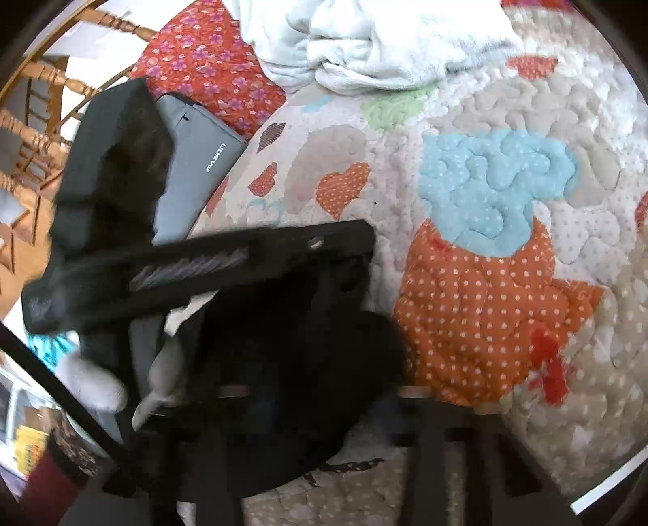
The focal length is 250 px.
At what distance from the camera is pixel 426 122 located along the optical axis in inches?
5.56

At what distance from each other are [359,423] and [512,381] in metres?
0.076

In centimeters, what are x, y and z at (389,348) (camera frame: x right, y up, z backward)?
(3.0, -3.0, -10.2)

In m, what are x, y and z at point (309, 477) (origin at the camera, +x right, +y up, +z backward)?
(-0.006, -0.114, -0.109)

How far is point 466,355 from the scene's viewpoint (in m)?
0.082

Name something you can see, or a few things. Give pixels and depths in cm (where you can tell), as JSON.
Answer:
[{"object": "black pants", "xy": [292, 364]}, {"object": "gray laptop sleeve", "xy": [198, 162], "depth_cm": 44.4}]

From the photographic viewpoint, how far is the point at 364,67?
181mm

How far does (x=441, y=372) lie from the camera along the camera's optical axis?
0.088 meters

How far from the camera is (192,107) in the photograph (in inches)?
15.70

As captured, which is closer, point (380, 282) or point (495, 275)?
point (495, 275)

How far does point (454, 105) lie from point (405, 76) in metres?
0.060

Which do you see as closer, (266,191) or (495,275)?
(495,275)

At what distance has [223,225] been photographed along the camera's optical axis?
13.83 inches

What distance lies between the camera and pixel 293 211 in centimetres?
23.0

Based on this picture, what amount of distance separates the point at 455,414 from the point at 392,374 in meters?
0.036

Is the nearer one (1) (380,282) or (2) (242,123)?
(1) (380,282)

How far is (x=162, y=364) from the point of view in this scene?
0.098 meters

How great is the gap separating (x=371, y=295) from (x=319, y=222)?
0.285 feet
